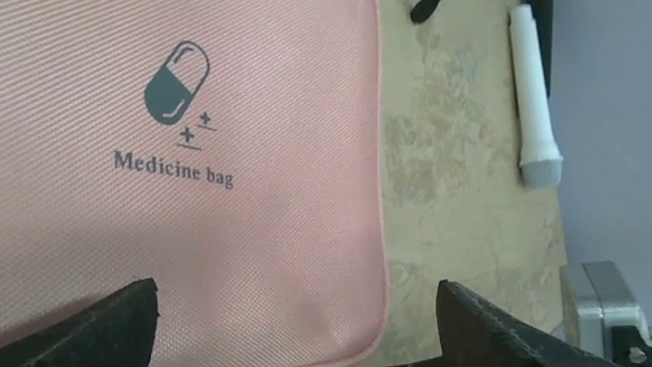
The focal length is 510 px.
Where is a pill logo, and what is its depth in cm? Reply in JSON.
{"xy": [175, 86], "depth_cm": 18.9}
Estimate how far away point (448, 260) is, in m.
0.50
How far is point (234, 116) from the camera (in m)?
0.21
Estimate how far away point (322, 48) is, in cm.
25.3
